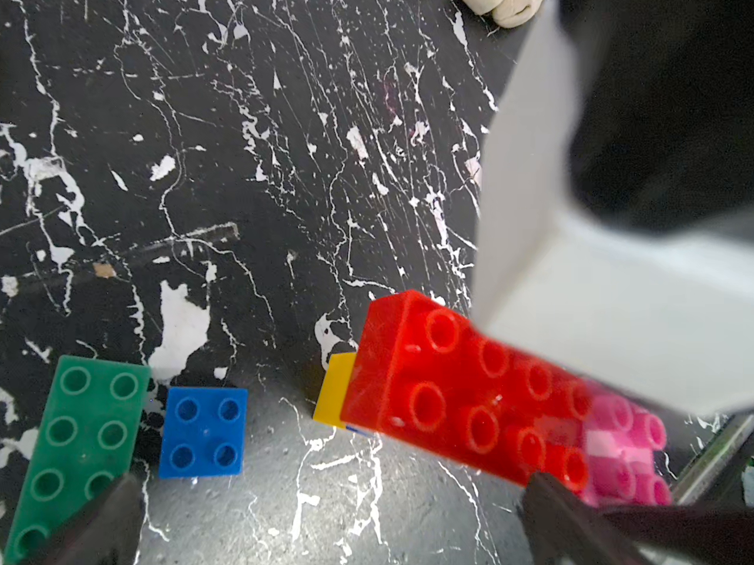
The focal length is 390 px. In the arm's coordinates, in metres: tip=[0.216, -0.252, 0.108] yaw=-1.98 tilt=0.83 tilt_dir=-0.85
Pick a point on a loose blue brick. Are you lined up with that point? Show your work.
Loose blue brick: at (205, 434)
Spot straight below the gripper: (246, 445)
Error right in the image: about -0.022 m
Error up in the image: about 0.007 m
Image right, in the arm's axes = (cos(yaw), sin(yaw)) = (cos(-1.98), sin(-1.98)) = (-0.398, -0.917)
Image up, in the arm's axes = (-sin(yaw), cos(yaw)) = (0.917, -0.398)
Move = error right * image right + error up * image up = -0.022 * (-0.398, -0.917) + 0.007 * (0.917, -0.398) = (0.015, 0.017) m
Goal = tip + move = (0.216, -0.252) + (0.015, 0.017) = (0.231, -0.235) m
Length of the move = sqrt(0.015^2 + 0.017^2) = 0.023 m
Lined up (within 0.02 m)? 0.023 >= 0.02, so no
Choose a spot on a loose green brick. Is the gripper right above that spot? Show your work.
Loose green brick: at (76, 440)
Spot straight below the gripper: (246, 445)
Error right in the image: about -0.065 m
Error up in the image: about 0.007 m
Image right, in the arm's axes = (cos(yaw), sin(yaw)) = (cos(-1.98), sin(-1.98)) = (-0.398, -0.917)
Image up, in the arm's axes = (-sin(yaw), cos(yaw)) = (0.917, -0.398)
Move = error right * image right + error up * image up = -0.065 * (-0.398, -0.917) + 0.007 * (0.917, -0.398) = (0.032, 0.057) m
Goal = tip + move = (0.216, -0.252) + (0.032, 0.057) = (0.248, -0.195) m
Length of the move = sqrt(0.032^2 + 0.057^2) = 0.065 m
Lined up (within 0.02 m)? 0.065 >= 0.02, so no
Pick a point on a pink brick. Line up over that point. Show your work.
Pink brick: at (628, 451)
Spot straight below the gripper: (246, 445)
Error right in the image: about 0.077 m
Error up in the image: about 0.007 m
Image right, in the arm's axes = (cos(yaw), sin(yaw)) = (cos(-1.98), sin(-1.98)) = (-0.398, -0.917)
Image up, in the arm's axes = (-sin(yaw), cos(yaw)) = (0.917, -0.398)
Move = error right * image right + error up * image up = 0.077 * (-0.398, -0.917) + 0.007 * (0.917, -0.398) = (-0.024, -0.073) m
Goal = tip + move = (0.216, -0.252) + (-0.024, -0.073) = (0.192, -0.325) m
Length of the move = sqrt((-0.024)^2 + (-0.073)^2) = 0.077 m
Lined up already (within 0.02 m)? 0.077 >= 0.02, so no
